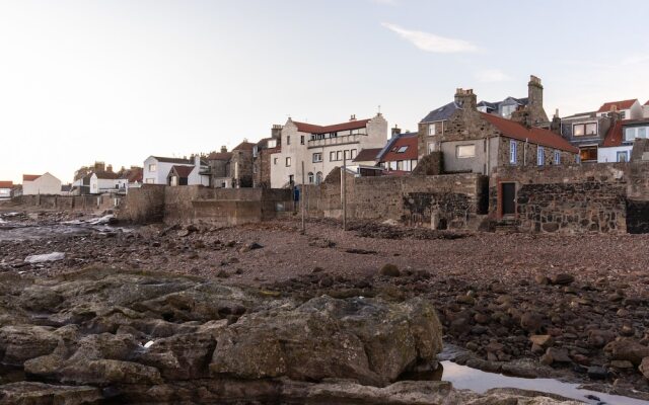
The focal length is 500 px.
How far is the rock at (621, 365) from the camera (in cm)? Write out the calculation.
Edge pixels: (610, 364), (632, 364)
Real size ≈ 39.1 cm
Size in pixels = 632 − 610 = 22 px
Depth = focal length × real size / size in pixels = 500 × 39.1 / 22 = 888.6 cm
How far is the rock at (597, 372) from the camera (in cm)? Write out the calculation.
Edge pixels: (586, 372), (608, 372)
Real size ≈ 36.8 cm
Size in pixels = 608 − 586 = 22 px
Depth = focal length × real size / size in pixels = 500 × 36.8 / 22 = 836.4 cm
